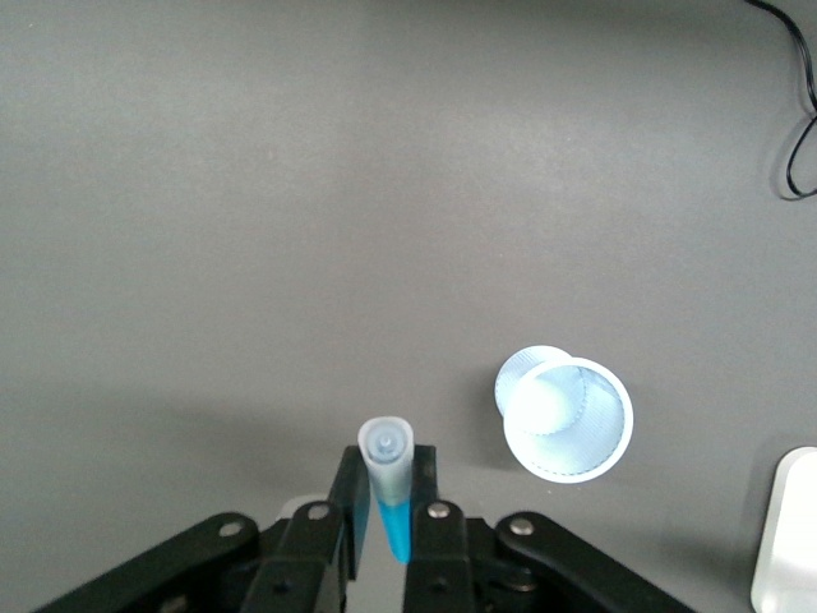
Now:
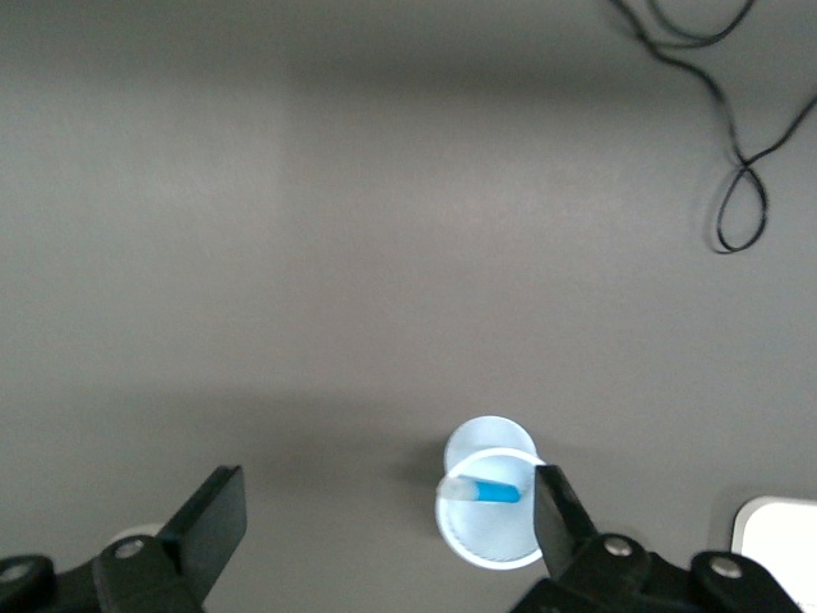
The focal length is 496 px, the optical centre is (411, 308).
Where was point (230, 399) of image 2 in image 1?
[280, 313]
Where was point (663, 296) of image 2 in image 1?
[725, 239]
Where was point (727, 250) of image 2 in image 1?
[795, 196]
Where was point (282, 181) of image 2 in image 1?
[353, 94]
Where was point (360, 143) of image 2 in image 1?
[435, 61]
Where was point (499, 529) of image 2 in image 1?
[554, 454]
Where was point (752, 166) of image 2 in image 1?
out of view
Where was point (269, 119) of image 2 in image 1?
[345, 29]
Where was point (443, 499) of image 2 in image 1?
[508, 413]
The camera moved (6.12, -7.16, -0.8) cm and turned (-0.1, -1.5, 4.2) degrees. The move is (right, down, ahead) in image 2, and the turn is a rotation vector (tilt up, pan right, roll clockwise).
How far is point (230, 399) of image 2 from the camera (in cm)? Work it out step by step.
In image 1: (280, 313)
Lens distortion: small
Corrected for the turn = (280, 313) rotated by (0.1, 1.5, -4.2) degrees = (294, 321)
Disparity in y = 321 - 399 = -78 px
Pixels from centre = 321 - 308 = 13 px
Depth = (focal length * move down - pixels from centre * move ahead) / disparity = (496 * (-7.16) - 13 * (-0.8)) / (-78) = (-3551.36 - (-10.4)) / (-78) = -3540.96 / (-78) = 45.4 cm
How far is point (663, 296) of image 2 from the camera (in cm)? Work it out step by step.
In image 1: (725, 239)
Lens distortion: small
Corrected for the turn = (725, 239) rotated by (0.1, 1.5, -4.2) degrees = (738, 213)
Disparity in y = 213 - 296 = -83 px
Pixels from centre = 213 - 308 = -95 px
Depth = (focal length * move down - pixels from centre * move ahead) / disparity = (496 * (-7.16) - (-95) * (-0.8)) / (-83) = (-3551.36 - 76) / (-83) = -3627.36 / (-83) = 43.7 cm
